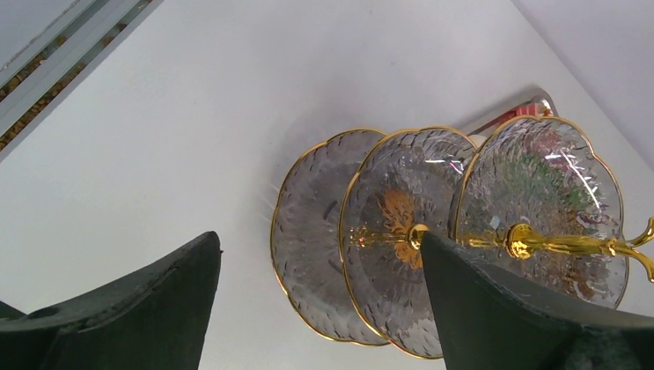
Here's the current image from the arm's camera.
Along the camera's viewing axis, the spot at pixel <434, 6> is 21.3 inches out.
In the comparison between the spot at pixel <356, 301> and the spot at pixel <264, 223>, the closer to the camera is the spot at pixel <356, 301>.
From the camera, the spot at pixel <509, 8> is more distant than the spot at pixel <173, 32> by 8.4 inches.
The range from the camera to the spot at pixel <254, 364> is 15.2 inches.
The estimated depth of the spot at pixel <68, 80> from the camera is 14.2 inches.
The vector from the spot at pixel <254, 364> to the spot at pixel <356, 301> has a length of 6.8 inches.
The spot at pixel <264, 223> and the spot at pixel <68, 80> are 9.2 inches apart.
